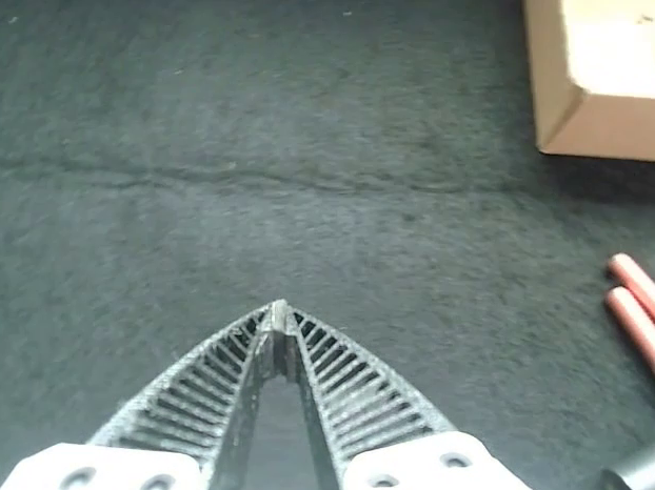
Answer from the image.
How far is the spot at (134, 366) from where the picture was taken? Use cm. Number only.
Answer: 14.8
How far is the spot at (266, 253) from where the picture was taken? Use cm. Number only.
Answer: 16.4
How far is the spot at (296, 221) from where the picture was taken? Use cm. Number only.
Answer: 17.0
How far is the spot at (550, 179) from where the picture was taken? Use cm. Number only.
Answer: 18.4
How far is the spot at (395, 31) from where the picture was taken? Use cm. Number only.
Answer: 20.8
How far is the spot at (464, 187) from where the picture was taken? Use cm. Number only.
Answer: 18.0
